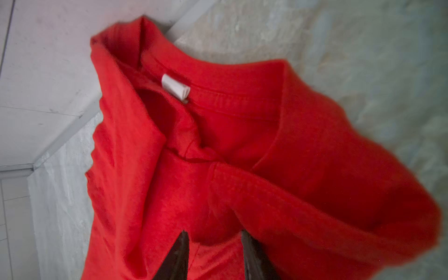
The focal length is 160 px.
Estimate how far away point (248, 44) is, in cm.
9.6
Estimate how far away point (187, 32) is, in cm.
11.8
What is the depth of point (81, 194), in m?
0.248
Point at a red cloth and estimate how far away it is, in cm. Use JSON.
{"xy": [255, 159], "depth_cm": 9.3}
